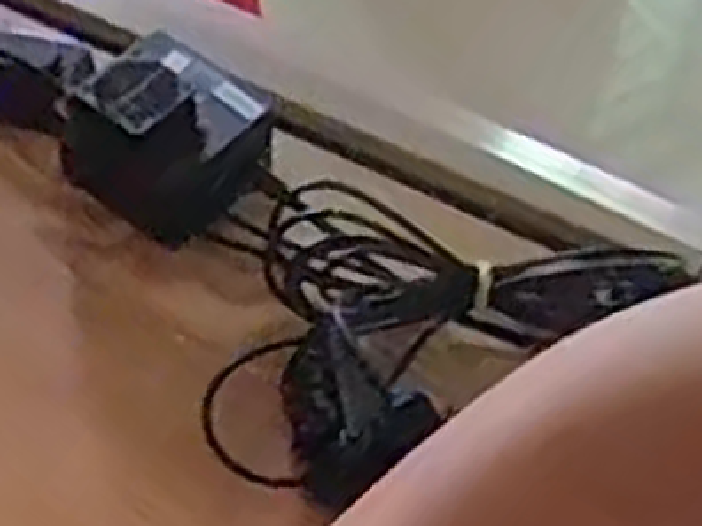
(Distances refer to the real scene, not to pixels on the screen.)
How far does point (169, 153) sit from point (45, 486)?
0.16 meters

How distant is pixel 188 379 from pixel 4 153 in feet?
0.53

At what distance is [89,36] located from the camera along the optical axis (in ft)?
2.40

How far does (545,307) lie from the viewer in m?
0.60

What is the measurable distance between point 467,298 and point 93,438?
0.17 metres

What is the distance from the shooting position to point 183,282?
0.62 m

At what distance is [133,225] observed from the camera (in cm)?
63.3

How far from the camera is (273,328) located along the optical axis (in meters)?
0.59

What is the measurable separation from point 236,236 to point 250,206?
0.66 inches

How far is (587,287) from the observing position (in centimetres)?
59.9

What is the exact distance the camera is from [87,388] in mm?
580

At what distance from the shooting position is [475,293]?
1.956ft

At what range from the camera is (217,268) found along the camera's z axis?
0.62m

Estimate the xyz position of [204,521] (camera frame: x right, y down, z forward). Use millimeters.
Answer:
(-58, 104, 545)

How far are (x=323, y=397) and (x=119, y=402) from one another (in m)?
0.09

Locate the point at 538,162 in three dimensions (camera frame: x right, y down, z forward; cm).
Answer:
(9.1, -4.9, 69.8)

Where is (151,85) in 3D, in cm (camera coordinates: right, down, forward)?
(-8.9, -7.9, 61.2)

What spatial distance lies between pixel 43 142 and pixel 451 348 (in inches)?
8.68
